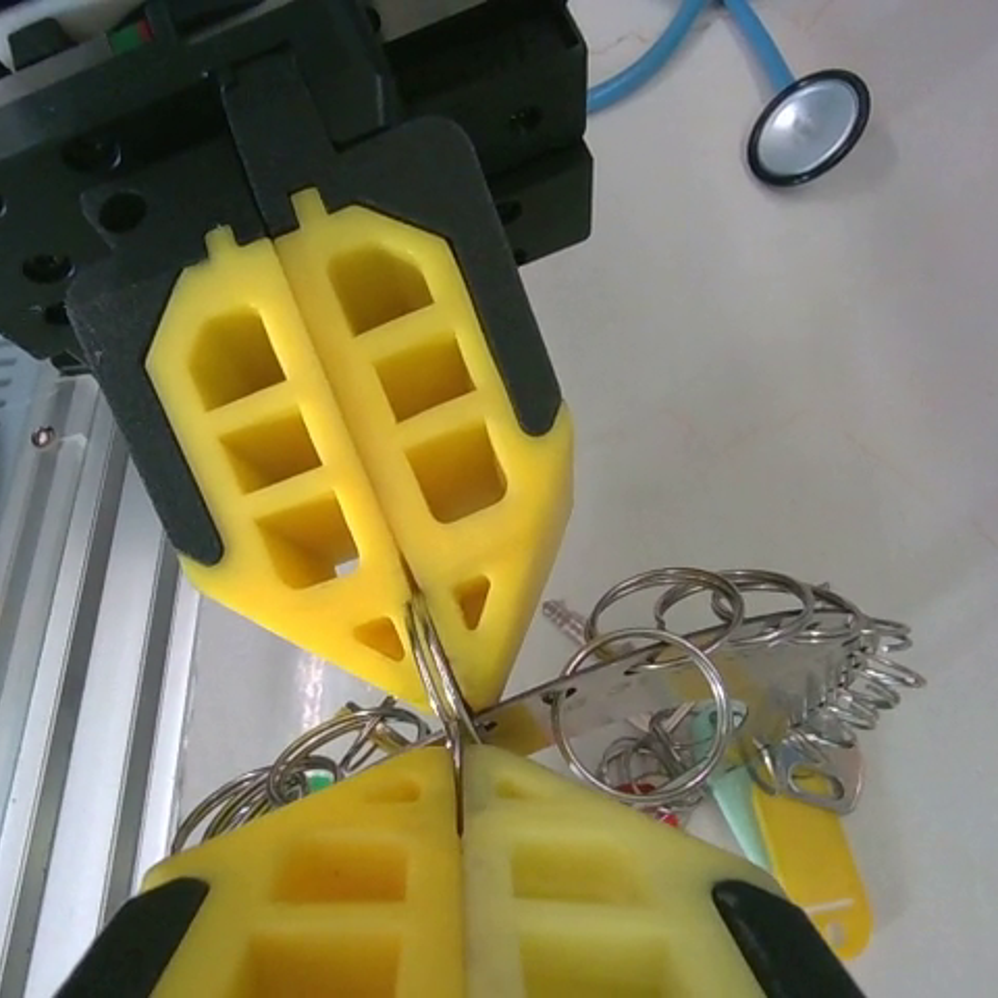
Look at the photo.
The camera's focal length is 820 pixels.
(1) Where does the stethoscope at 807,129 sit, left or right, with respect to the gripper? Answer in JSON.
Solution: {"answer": "right"}
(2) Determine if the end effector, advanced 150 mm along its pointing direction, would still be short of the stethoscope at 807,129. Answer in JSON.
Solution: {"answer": true}
